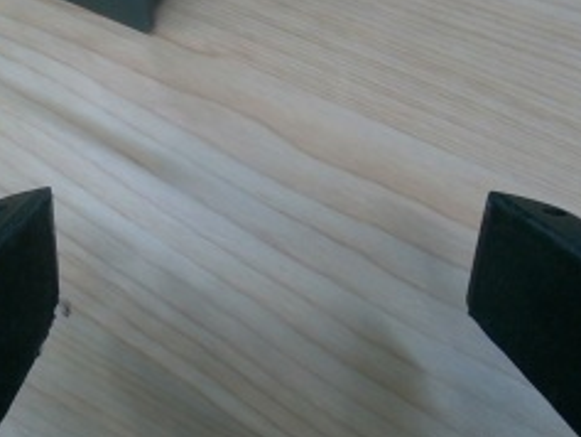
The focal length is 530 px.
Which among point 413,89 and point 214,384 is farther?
point 413,89

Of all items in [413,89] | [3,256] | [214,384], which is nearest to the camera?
[3,256]

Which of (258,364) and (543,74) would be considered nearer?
(258,364)

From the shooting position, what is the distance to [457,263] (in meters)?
0.134

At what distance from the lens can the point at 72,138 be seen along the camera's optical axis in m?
0.138

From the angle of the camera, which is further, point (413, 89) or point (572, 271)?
point (413, 89)

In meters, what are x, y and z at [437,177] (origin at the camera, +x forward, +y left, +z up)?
(0.144, -0.037, 0.011)

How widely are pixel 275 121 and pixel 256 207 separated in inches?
1.09

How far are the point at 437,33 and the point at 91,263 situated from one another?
124 mm

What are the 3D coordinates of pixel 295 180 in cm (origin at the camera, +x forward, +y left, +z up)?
(13.9, -0.1, 1.0)

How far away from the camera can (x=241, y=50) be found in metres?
0.158

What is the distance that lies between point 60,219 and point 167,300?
0.035 m

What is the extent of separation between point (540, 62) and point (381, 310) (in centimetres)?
9.5

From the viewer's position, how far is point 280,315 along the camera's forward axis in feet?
0.403

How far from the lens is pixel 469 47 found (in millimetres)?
168

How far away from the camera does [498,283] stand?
94 mm

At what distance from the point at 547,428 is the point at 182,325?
0.079 meters

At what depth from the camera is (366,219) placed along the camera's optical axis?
0.136 metres

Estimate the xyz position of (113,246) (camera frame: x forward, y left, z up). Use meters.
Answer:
(0.125, 0.043, -0.007)

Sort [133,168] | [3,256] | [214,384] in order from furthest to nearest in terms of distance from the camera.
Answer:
[133,168], [214,384], [3,256]

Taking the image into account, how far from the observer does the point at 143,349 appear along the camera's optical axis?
115 millimetres

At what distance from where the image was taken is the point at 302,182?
0.456 ft

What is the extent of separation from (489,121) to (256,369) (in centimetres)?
9.4
